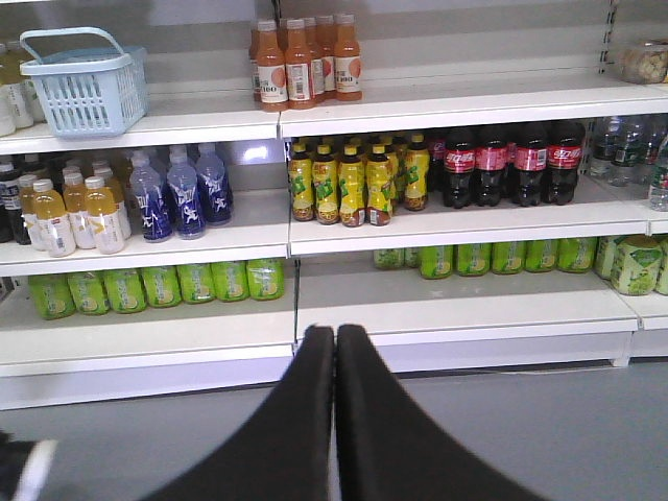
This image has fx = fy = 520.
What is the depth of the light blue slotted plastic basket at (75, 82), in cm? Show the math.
Real size ≈ 24.3 cm
Opposite edges: (34, 84), (145, 79)
Size in pixels = √((145 − 34)² + (84 − 79)²) = 111 px
Depth = focal length × real size / size in pixels = 520 × 24.3 / 111 = 113.8 cm
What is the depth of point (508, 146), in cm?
135.1
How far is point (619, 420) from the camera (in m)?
1.257
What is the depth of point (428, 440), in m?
0.073
